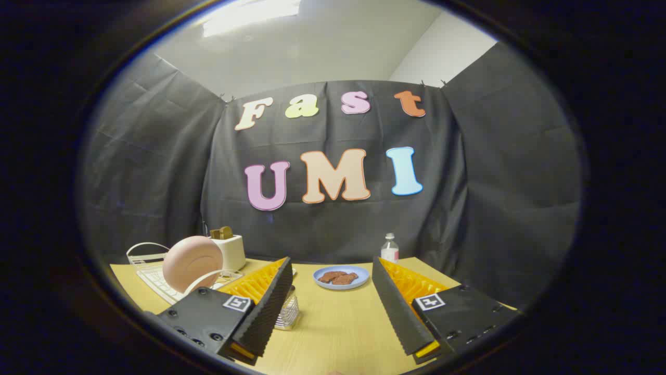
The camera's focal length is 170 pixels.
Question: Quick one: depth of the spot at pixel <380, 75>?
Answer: It's about 166.7 centimeters away.

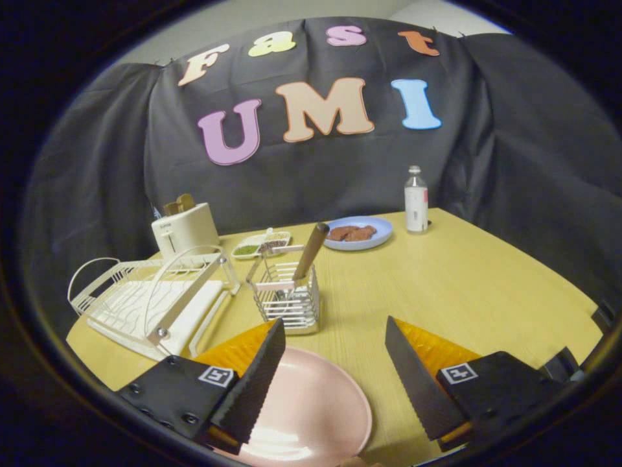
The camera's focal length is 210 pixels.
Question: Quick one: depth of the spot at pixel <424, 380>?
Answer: It's about 6.0 centimeters away.

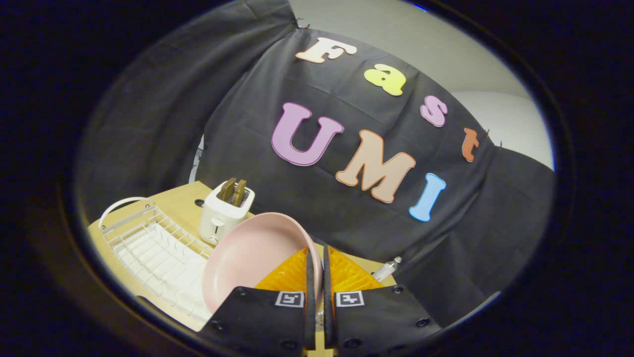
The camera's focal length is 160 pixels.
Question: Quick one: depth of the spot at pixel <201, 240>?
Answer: It's about 38.6 centimeters away.

